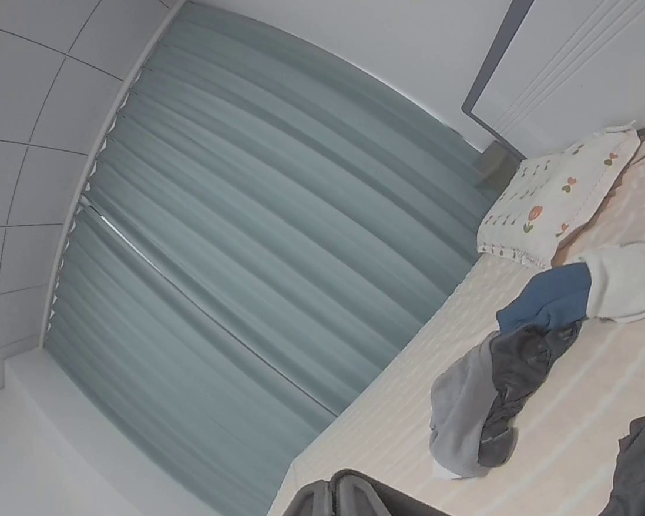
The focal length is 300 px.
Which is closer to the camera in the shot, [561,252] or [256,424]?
[561,252]

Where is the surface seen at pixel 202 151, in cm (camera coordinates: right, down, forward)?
(-73.6, -67.7, 182.8)

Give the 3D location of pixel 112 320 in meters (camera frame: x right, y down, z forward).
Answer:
(-1.655, 0.417, 2.069)

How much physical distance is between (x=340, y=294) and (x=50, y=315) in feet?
9.19

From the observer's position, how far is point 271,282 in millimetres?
1761

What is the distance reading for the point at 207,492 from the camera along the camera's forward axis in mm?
1998

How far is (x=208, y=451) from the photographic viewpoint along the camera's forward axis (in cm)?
195.0

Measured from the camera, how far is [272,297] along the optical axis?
176.2 centimetres

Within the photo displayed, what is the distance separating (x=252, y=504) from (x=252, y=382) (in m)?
1.18

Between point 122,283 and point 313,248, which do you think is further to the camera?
point 122,283

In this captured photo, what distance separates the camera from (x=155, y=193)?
1.92 m

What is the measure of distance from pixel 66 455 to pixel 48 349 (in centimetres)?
112.0

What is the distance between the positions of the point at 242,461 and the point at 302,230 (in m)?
1.72

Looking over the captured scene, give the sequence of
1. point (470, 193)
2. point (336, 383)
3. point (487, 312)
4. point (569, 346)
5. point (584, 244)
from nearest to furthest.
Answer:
point (569, 346), point (584, 244), point (487, 312), point (470, 193), point (336, 383)

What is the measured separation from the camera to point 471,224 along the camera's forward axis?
1.52 meters

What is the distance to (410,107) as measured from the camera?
5.149 feet

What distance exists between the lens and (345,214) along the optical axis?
165.7 centimetres

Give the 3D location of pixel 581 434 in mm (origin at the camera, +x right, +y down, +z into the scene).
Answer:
(329, 201, 262)

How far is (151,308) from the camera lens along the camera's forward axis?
1967 millimetres

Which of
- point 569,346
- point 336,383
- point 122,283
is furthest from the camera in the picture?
point 122,283

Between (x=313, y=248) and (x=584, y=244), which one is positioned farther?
(x=313, y=248)

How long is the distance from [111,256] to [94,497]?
6.796 ft

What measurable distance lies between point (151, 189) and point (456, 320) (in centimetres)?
199.4
